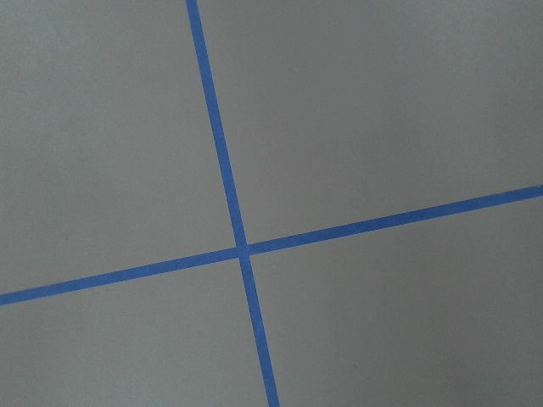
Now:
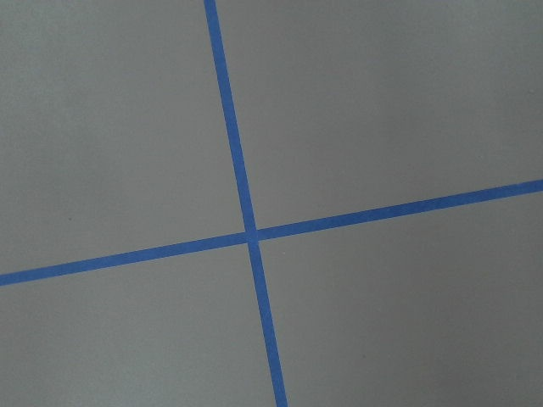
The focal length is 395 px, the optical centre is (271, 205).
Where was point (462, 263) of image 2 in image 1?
[449, 272]
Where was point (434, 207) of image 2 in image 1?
[419, 218]
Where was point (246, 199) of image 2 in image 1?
[236, 215]
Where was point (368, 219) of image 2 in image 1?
[355, 231]
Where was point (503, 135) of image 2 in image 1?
[484, 146]
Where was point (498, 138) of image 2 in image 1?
[479, 149]
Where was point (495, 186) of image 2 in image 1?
[478, 196]
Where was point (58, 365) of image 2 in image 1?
[58, 381]
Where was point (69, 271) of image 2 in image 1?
[67, 289]
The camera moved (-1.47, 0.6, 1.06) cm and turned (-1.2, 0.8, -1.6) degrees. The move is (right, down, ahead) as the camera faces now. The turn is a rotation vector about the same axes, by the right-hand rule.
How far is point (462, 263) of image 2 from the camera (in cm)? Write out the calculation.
Same point in image 1: (449, 272)
Lens distortion: small
Without the rotation = (449, 272) rotated by (1.2, -0.8, 1.6) degrees = (440, 268)
Disparity in x = 440 - 462 = -22 px
Pixels from centre = 440 - 271 = 169 px
Depth = (focal length * move right - pixels from centre * move ahead) / disparity = (395 * (-1.47) - 169 * 1.06) / (-22) = (-580.65 - 179.14) / (-22) = -759.79 / (-22) = 34.5 cm
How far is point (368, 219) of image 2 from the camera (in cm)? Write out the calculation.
Same point in image 1: (355, 231)
Lens distortion: small
Without the rotation = (355, 231) rotated by (1.2, -0.8, 1.6) degrees = (349, 225)
Disparity in x = 349 - 368 = -19 px
Pixels from centre = 349 - 271 = 78 px
Depth = (focal length * move right - pixels from centre * move ahead) / disparity = (395 * (-1.47) - 78 * 1.06) / (-19) = (-580.65 - 82.68) / (-19) = -663.33 / (-19) = 34.9 cm
